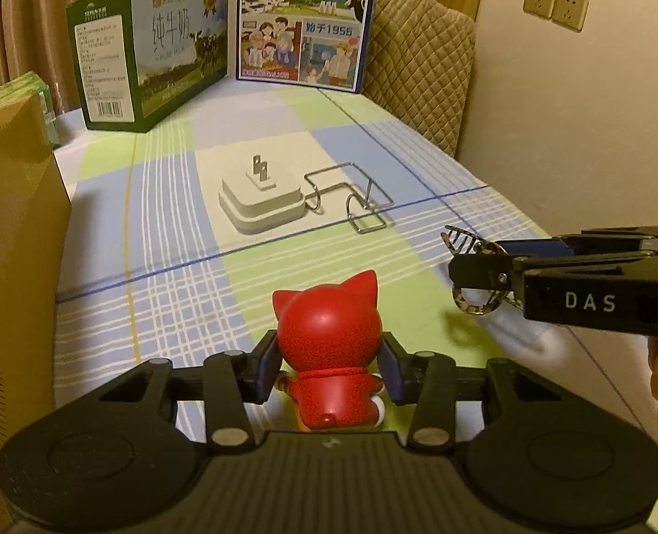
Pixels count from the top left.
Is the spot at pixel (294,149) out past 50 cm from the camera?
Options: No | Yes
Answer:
No
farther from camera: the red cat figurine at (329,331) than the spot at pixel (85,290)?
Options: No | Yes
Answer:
No
